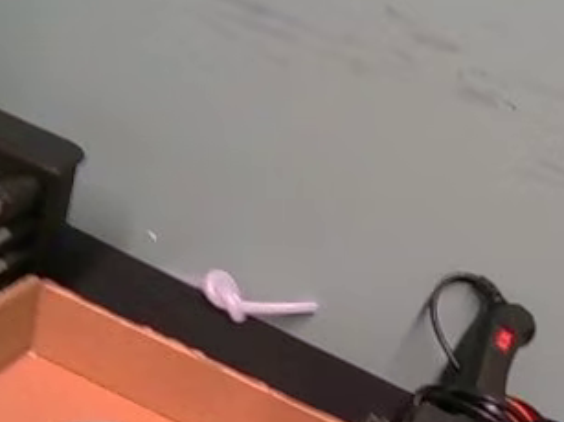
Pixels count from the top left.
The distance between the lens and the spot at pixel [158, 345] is 32 centimeters.
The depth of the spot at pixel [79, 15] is 42 centimeters.
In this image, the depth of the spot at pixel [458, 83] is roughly 35 centimeters.
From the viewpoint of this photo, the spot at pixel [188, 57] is 40 centimeters away.
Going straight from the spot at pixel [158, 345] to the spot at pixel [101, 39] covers 18 centimeters.
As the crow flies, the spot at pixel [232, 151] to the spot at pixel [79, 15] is 11 centimeters.
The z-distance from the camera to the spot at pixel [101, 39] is 42 centimeters.
